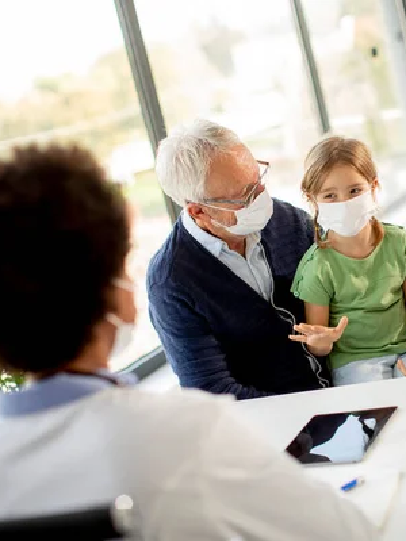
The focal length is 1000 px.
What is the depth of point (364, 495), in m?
1.62
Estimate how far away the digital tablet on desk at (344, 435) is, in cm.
186.8
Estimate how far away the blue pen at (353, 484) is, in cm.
163.8
